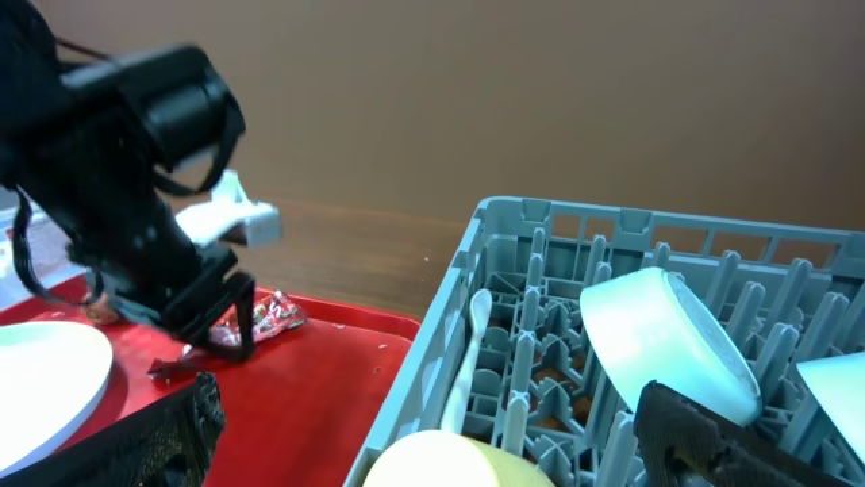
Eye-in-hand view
Prompt: Which way should I jog the tool to line it up with the spoon near (480,314), left or right?
Response: right

Prompt: Would the gripper still be short of the spoon near (480,314) after advancing 570 mm in the direction it points? Yes or no?
Response: no

